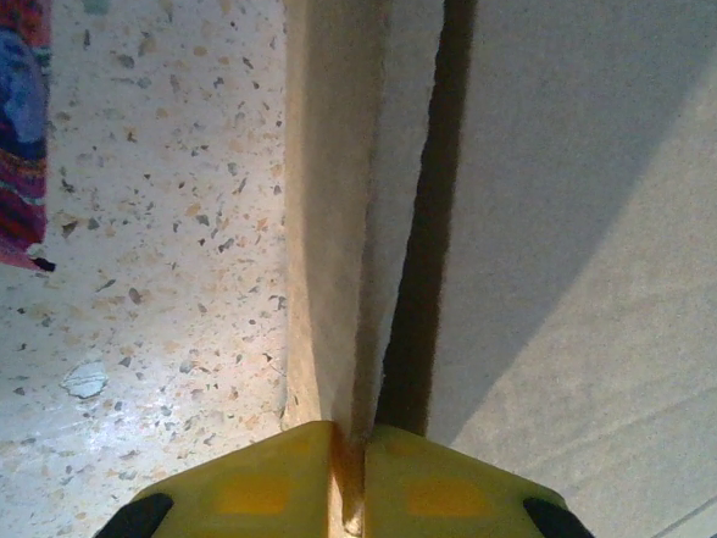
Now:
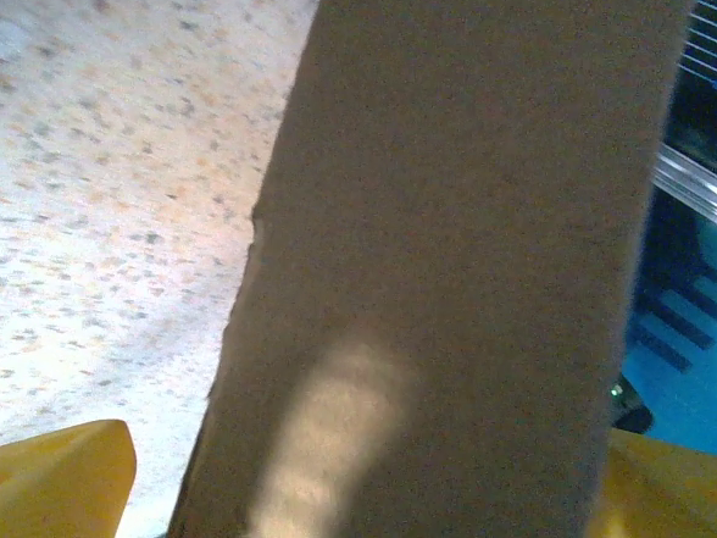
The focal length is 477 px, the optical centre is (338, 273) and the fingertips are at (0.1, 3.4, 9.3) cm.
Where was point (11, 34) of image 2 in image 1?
[91, 371]
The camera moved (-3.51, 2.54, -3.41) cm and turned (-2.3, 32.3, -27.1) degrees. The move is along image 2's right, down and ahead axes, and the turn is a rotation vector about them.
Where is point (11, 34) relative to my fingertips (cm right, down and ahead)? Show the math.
Match in image 1: (91, 371)
Lens distortion: small
Corrected for the turn = (91, 371) rotated by (2.3, -32.3, 27.1) degrees = (-500, 103)
Parallax in x = -500 − 11 = -511 px
Pixels from centre = -500 − 338 = -838 px
Depth = (focal length × move right − pixels from centre × move ahead) ÷ parallax = (477 × (-3.51) − (-838) × (-3.41)) ÷ (-511) = (-1674.27 − 2857.58) ÷ (-511) = -4531.85 ÷ (-511) = 8.9 cm
Right of the camera = (x − centre x) × depth ÷ focal length = (11 − 338) × 8.9 ÷ 477 = -6.1 cm
Down from the camera = (y − centre y) × depth ÷ focal length = (34 − 273) × 8.9 ÷ 477 = -4.5 cm
Offset = (right, down, depth) − fingertips = (-6.1, -4.5, 8.9) − (0.1, 3.4, 9.3) = (-6.2, -7.9, -0.4) cm
Between the fingers? no
